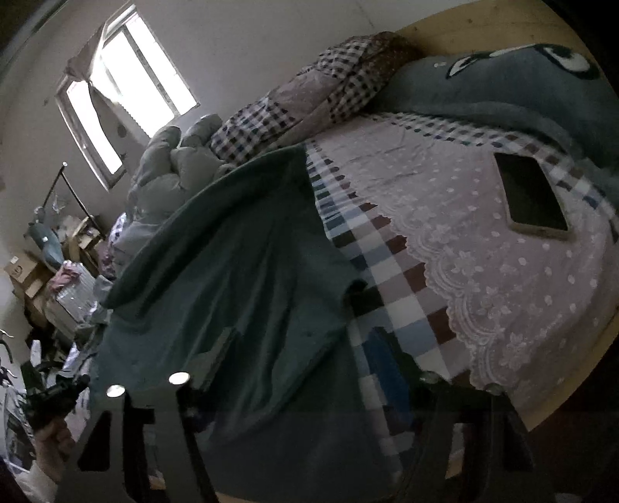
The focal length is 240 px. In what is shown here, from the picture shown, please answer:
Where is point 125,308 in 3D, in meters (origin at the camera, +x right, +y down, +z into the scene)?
(-0.335, 0.077, 0.348)

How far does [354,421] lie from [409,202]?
237 mm

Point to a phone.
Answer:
(534, 197)

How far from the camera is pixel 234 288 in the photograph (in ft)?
0.757

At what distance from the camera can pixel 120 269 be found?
0.583m

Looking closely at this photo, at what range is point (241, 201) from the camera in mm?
270

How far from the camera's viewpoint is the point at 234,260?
248 mm

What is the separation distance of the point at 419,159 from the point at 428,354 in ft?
1.233

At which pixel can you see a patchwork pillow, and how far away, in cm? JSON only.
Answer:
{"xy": [310, 97], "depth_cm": 74.7}

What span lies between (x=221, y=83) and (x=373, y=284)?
57.55 inches

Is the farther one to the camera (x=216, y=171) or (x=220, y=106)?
(x=220, y=106)

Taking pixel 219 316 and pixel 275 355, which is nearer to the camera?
pixel 275 355

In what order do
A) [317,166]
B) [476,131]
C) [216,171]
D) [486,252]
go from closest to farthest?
[486,252] → [476,131] → [317,166] → [216,171]

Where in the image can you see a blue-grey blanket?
[522,85]

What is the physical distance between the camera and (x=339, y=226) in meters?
0.293

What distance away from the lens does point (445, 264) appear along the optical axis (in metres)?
0.174

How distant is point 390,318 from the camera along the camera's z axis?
0.545 feet

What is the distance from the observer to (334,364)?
0.159 metres

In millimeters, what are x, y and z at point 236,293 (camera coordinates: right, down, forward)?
(-67, 25, 227)

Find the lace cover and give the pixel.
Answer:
[503,290]

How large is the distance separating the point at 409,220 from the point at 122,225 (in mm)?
1253
